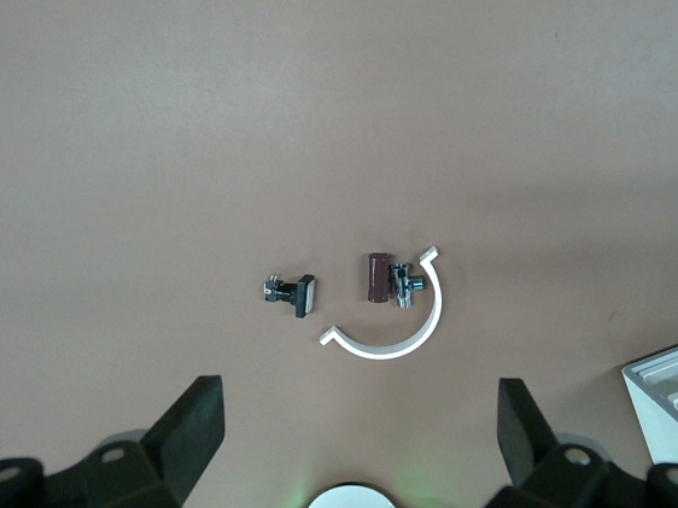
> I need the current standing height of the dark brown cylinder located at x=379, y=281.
Its top is 1.0 inches up.
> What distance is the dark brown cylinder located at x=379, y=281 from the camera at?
23.8 inches, roughly.
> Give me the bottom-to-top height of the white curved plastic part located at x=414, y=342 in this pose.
It's 0.8 inches tall.
